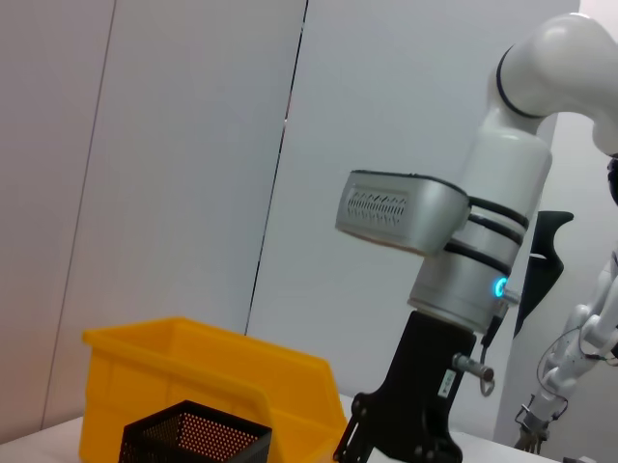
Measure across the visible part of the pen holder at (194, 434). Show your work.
Actual size ≈ 9.8 cm
Opposite edges: (123, 431), (271, 431)
Apparent size = 271 − 123 = 148 px
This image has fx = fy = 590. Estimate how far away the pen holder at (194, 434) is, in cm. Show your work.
Depth = focal length × actual size / apparent size = 590 × 9.8 / 148 = 39.1 cm
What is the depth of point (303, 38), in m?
0.935
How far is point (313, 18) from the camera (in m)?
0.931
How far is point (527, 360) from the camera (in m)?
2.304
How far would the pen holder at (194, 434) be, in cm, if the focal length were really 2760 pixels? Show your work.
Depth = focal length × actual size / apparent size = 2760 × 9.8 / 148 = 182.8 cm
